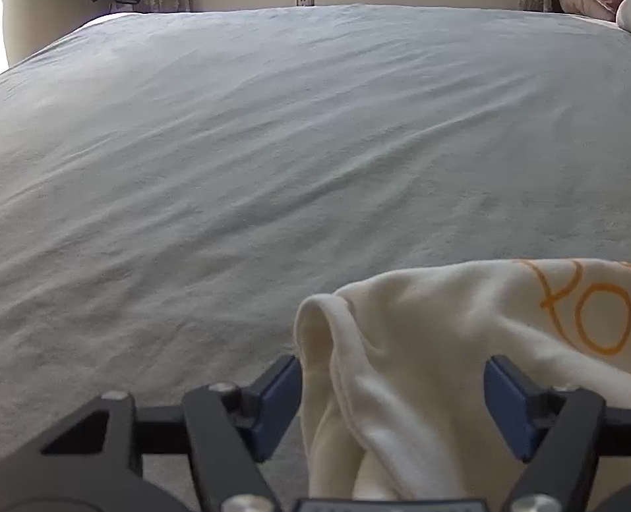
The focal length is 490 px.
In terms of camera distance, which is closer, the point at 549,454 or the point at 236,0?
the point at 549,454

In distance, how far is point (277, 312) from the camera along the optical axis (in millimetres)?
296

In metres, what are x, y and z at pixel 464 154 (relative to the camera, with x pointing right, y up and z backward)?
(0.139, 0.096, -0.443)

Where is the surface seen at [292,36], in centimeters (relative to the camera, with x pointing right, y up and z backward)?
(-5.6, 43.1, -90.8)

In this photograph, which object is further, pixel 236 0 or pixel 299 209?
pixel 236 0

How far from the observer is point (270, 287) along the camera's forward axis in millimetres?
315

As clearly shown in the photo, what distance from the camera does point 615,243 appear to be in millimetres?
317

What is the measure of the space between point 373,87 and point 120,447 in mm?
599

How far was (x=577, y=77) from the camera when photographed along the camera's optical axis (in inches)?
25.04

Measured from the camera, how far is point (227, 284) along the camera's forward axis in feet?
1.05

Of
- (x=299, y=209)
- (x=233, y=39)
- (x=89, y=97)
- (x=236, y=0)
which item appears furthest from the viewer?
(x=236, y=0)

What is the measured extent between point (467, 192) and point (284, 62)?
472 mm

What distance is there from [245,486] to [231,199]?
354mm

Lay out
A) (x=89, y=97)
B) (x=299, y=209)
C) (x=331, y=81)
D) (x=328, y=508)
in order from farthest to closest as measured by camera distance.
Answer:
(x=89, y=97)
(x=331, y=81)
(x=299, y=209)
(x=328, y=508)

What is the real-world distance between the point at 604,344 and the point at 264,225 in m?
0.26

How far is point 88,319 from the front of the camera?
30.4 centimetres

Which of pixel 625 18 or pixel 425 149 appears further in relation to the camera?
pixel 625 18

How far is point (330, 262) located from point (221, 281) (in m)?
0.07

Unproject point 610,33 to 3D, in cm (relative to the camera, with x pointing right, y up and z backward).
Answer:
(66.6, 52.5, -90.9)

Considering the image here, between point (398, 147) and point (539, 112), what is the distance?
20.6 centimetres

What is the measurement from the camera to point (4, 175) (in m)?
0.52

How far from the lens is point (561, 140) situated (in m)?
0.46

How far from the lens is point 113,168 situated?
481mm
